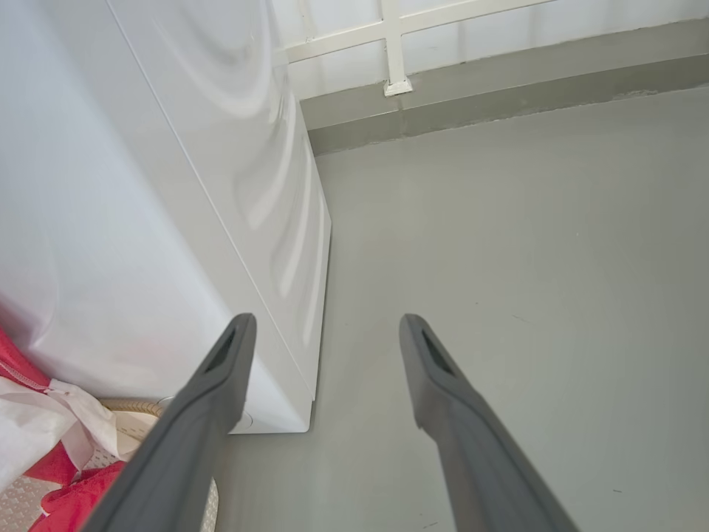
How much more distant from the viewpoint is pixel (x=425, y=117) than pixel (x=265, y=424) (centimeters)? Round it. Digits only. 51
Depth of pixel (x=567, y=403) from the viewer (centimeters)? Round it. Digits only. 42
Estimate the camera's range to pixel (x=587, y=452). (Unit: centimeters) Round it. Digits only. 38
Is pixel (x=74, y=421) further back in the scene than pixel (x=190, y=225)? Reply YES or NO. YES.
